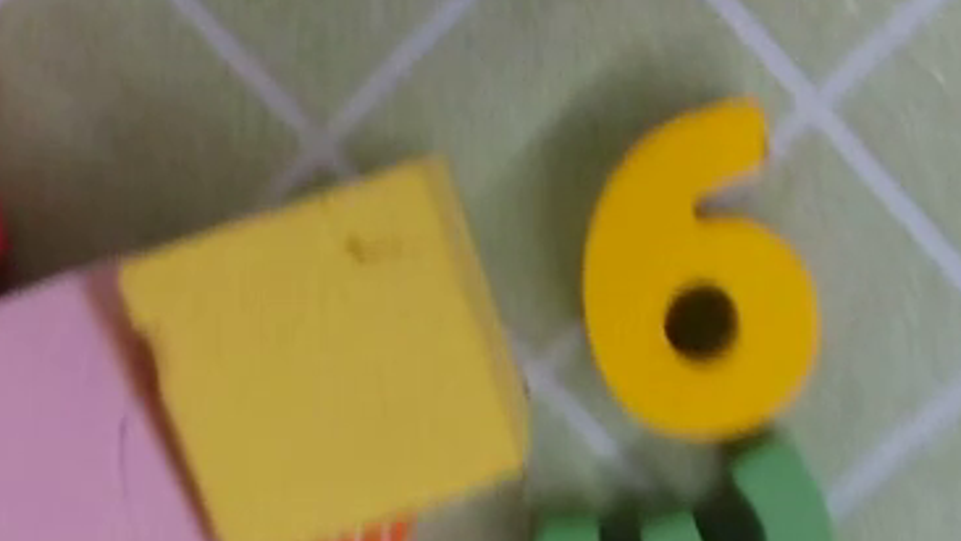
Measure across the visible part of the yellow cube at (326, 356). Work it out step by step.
Physical size ~ 3.3 cm
Endpoints: (278, 213), (382, 519)
Size in pixels = sqrt((382 - 278)**2 + (519 - 213)**2) = 323 px
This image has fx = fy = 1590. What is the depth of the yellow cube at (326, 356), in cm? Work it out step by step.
Distance from the camera = focal length * physical size / size in pixels = 1590 * 3.3 / 323 = 16.2 cm
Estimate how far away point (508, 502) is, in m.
0.20
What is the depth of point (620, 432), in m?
0.20
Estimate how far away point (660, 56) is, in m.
0.19
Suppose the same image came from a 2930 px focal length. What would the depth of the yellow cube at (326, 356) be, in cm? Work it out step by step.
Distance from the camera = focal length * physical size / size in pixels = 2930 * 3.3 / 323 = 29.9 cm
